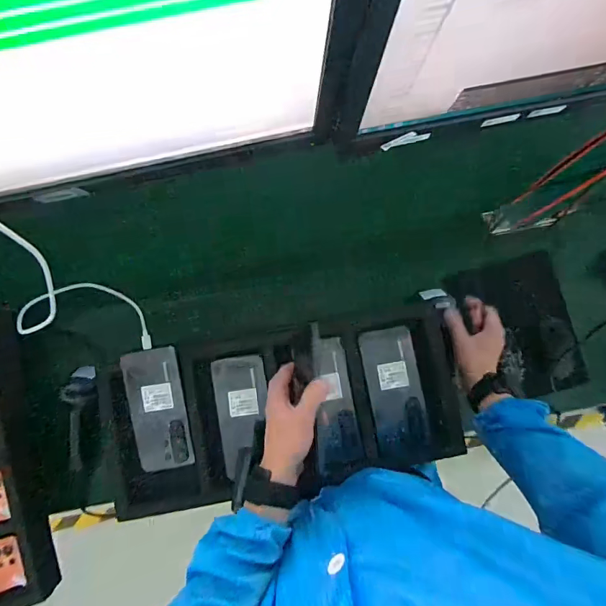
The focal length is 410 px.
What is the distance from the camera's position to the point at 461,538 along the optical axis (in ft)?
1.120

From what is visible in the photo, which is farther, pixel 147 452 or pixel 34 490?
pixel 34 490

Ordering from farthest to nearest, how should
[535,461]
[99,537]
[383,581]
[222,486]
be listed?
[99,537] → [222,486] → [535,461] → [383,581]

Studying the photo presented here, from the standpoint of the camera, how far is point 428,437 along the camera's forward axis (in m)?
0.569

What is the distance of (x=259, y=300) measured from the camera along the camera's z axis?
0.587 metres

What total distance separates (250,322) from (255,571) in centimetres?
30.6

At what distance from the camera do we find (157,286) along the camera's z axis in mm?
569

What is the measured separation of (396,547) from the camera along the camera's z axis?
35.0cm

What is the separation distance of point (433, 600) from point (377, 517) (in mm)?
99

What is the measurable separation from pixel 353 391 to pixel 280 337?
130mm

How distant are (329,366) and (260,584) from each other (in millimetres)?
274

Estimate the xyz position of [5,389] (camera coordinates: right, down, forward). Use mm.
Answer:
(-504, 147, 693)

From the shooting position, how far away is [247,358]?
59.0 centimetres

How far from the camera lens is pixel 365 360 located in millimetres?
590

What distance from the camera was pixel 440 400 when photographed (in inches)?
23.01

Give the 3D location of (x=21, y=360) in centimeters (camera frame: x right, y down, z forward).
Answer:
(-47.5, 9.8, 69.1)

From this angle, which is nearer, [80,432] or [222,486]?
[222,486]

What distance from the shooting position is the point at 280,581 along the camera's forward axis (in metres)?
0.373

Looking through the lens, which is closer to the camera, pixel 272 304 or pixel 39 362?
pixel 272 304

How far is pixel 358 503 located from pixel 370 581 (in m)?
0.117

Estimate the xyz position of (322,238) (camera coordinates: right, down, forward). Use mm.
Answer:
(28, -92, 582)

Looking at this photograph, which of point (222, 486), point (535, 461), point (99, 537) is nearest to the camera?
point (535, 461)

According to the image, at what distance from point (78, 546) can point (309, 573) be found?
189.0 centimetres
